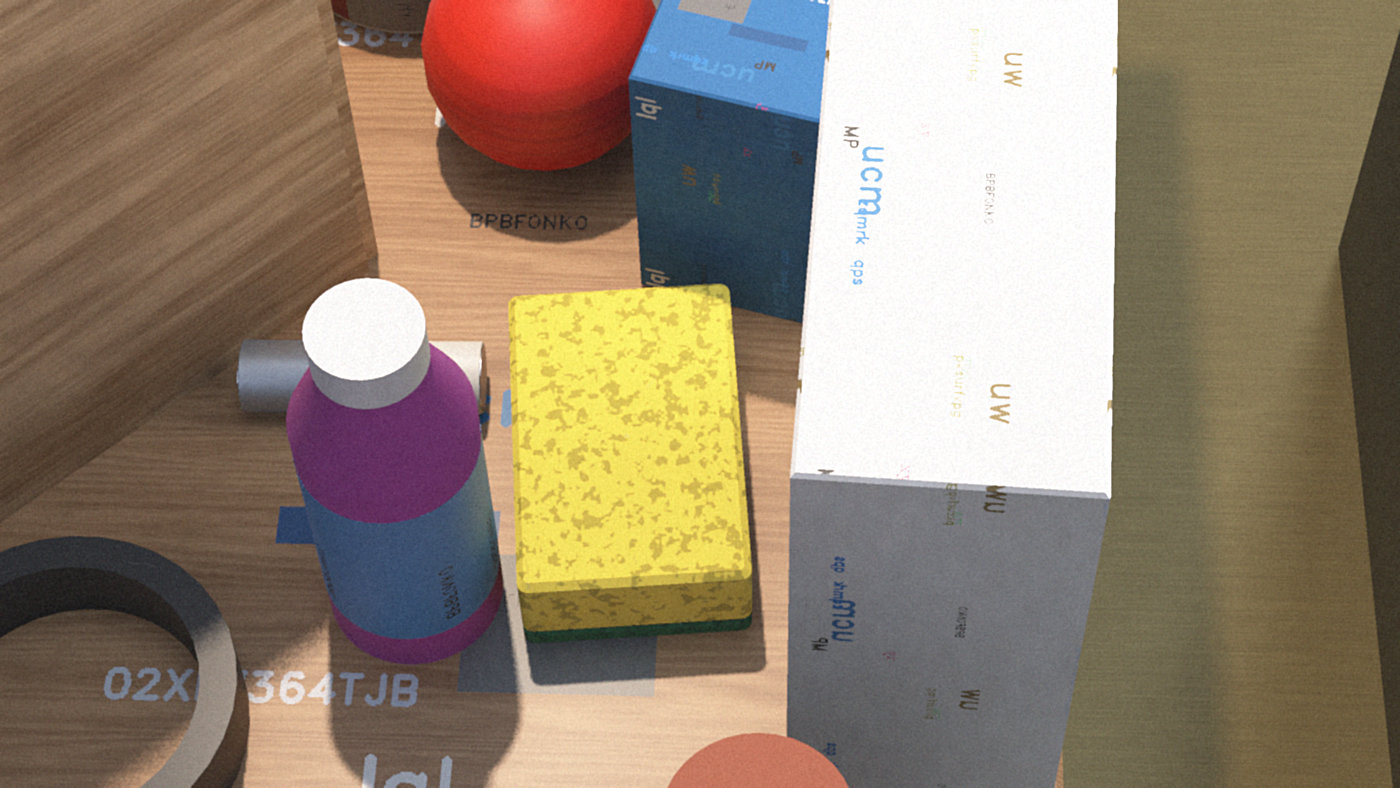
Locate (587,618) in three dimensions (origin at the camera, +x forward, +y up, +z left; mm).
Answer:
(799, -62, 31)

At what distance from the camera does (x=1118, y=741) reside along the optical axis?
1.636 metres

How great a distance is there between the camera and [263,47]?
2.540 ft

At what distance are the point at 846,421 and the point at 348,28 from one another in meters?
0.479

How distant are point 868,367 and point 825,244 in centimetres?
2.7

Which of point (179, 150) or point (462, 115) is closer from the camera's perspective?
point (179, 150)

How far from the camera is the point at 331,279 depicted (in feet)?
2.853

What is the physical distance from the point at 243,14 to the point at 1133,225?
114.1 cm

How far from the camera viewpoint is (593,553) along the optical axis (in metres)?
0.789

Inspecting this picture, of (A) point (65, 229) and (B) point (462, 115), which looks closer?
(A) point (65, 229)

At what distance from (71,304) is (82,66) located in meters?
0.085

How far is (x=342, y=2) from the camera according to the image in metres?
0.922

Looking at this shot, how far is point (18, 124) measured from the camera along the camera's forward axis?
0.727 meters

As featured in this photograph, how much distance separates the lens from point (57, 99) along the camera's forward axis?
731mm

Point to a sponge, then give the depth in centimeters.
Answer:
(628, 464), 80.4 centimeters

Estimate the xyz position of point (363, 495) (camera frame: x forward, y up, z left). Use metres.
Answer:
(0.732, -0.025, 0.085)

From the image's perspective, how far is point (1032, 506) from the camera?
48.6 centimetres

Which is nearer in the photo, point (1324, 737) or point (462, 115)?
point (462, 115)
